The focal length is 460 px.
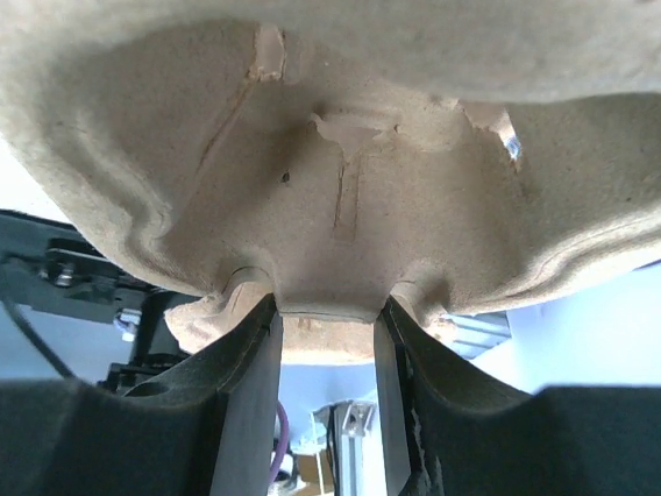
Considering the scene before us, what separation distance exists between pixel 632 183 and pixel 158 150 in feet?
0.301

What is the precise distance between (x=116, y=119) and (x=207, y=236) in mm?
52

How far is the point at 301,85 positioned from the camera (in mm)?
146

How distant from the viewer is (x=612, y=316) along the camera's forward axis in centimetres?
33.7

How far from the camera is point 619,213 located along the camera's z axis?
8.8 cm

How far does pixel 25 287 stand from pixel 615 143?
0.396 meters

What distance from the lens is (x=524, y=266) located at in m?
0.111

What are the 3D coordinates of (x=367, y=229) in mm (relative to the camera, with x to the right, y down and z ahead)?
(11, -6, 143)

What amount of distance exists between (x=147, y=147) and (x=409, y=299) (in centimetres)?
8.1

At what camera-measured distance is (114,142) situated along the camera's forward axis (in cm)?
8.0

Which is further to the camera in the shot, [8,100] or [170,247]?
[170,247]

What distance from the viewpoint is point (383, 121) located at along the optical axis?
0.157 meters

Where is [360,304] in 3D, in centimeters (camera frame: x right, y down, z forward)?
(0.8, 1.6, 13.1)

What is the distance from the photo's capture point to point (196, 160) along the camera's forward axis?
108 millimetres

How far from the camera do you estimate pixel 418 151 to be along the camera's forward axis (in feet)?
0.508

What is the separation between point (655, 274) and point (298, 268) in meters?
0.293

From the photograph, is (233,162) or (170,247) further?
(233,162)

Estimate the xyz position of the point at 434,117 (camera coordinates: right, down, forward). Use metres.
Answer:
(0.035, -0.044, 0.151)

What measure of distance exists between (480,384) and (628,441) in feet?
0.134

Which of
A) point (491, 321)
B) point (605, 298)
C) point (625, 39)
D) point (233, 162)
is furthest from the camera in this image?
point (491, 321)

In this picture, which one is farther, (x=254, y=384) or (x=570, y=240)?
(x=570, y=240)

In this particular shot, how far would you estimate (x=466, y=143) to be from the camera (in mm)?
148

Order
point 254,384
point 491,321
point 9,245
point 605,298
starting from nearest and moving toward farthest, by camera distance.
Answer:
point 254,384, point 9,245, point 605,298, point 491,321
